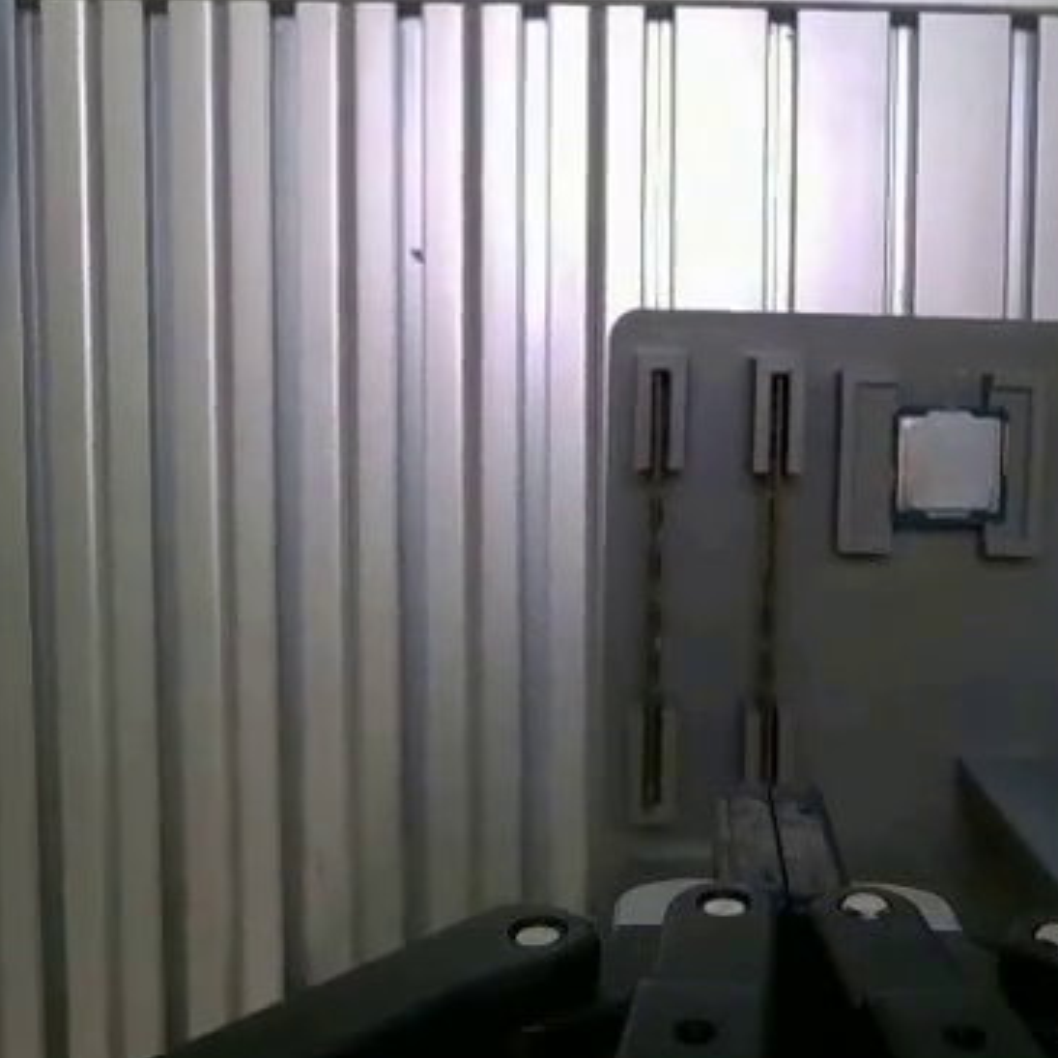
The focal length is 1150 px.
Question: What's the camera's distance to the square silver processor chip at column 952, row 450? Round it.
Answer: 14 in

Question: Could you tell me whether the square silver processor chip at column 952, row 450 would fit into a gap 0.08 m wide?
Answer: yes

